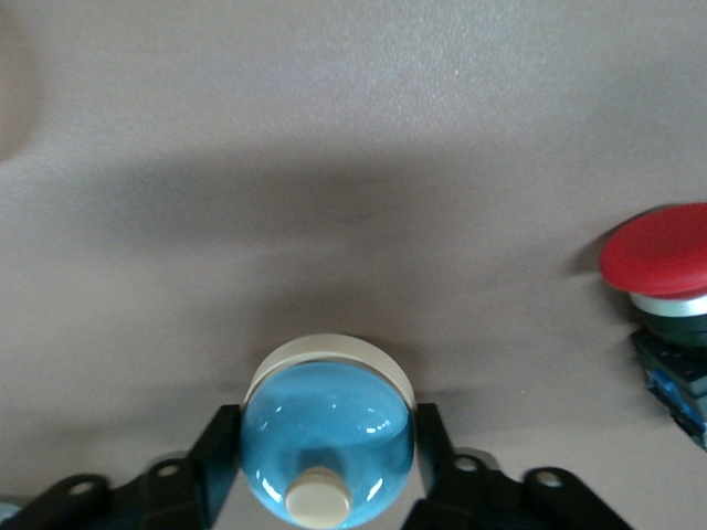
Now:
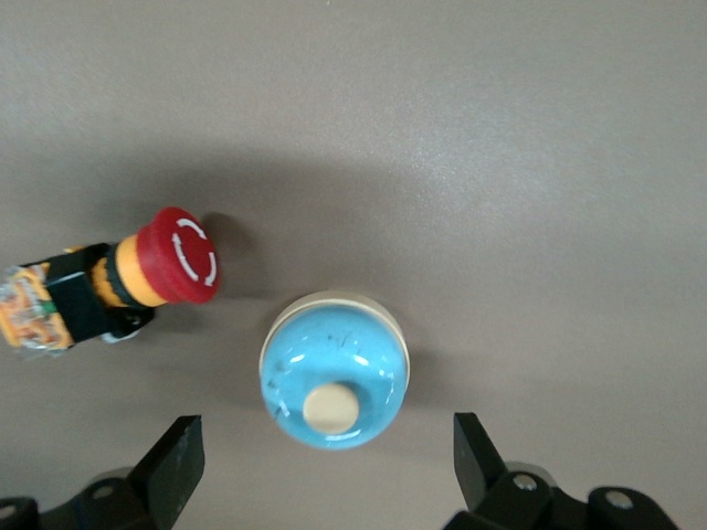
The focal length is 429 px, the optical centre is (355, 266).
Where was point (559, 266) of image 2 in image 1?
out of view
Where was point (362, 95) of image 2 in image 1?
out of view
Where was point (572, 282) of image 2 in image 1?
out of view
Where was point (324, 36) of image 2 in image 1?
out of view
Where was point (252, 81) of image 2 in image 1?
out of view
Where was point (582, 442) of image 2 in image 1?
[289, 72]
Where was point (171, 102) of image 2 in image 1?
out of view
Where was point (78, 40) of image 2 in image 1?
out of view
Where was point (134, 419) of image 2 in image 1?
out of view
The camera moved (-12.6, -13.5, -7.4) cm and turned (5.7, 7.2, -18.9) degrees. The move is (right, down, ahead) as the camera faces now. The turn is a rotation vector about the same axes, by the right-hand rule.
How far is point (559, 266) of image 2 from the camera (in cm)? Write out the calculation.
Match in image 1: out of view, so can't triangulate
Depth ≈ 18.5 cm
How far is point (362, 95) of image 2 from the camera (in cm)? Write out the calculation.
Match in image 1: out of view, so can't triangulate
Depth ≈ 17.1 cm
